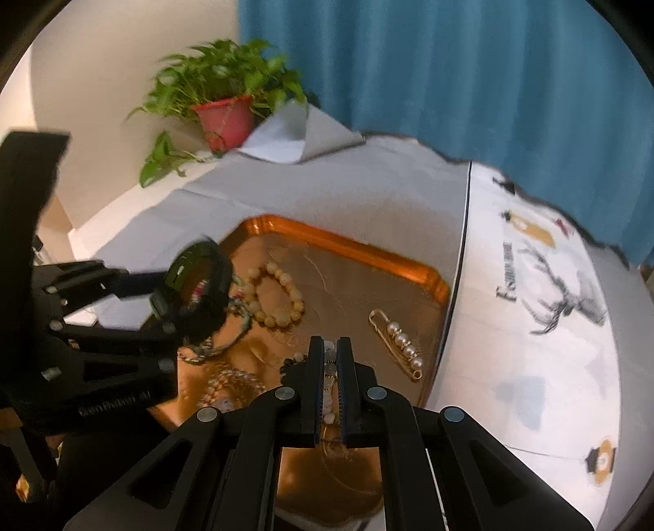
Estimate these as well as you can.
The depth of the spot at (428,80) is 0.412 m.
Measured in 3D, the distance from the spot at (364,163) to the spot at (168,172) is 0.469 m.
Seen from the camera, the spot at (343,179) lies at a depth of 0.416 m.
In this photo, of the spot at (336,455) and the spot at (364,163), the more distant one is the spot at (364,163).
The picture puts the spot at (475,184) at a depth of 0.442 m.
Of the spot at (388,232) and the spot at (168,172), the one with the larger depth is the spot at (168,172).
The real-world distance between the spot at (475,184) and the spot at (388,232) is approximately 0.301 m.
